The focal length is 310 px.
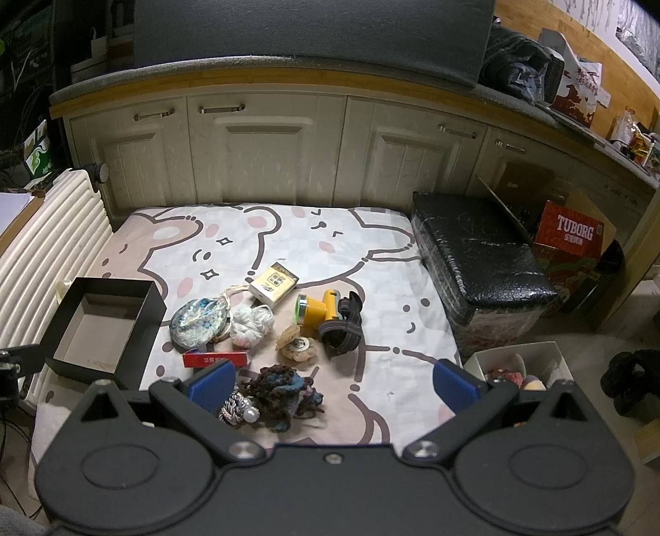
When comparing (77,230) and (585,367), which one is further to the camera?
(585,367)

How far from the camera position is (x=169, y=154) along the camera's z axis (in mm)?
608

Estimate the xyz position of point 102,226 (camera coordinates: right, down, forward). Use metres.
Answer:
(-0.565, -0.141, 0.569)

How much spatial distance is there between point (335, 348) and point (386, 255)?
0.288 meters

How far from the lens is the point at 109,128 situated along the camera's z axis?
0.514 metres

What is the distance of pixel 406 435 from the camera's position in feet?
1.262

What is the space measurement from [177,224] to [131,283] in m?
0.258

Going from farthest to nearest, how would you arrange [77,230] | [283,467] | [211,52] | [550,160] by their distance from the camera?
[550,160], [77,230], [211,52], [283,467]

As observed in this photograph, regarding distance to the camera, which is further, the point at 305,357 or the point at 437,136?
the point at 437,136

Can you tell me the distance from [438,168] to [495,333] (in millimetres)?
419

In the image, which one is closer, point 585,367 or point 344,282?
point 344,282

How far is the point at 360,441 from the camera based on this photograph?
37.3 cm

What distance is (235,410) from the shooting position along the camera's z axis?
14.24 inches

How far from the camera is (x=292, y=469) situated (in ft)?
0.164

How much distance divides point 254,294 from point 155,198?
45.1 centimetres

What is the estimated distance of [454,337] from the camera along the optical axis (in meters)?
0.568

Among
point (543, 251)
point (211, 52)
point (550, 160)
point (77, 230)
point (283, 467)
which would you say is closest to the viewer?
point (283, 467)

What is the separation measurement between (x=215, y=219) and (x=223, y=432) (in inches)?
26.96

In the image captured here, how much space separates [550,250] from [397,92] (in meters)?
0.515

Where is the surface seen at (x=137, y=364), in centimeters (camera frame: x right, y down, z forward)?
(-30.1, 12.1, 38.1)

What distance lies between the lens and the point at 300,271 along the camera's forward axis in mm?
584

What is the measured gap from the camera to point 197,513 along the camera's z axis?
0.036m

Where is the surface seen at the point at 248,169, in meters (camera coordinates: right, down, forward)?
(-0.209, -0.274, 0.670)
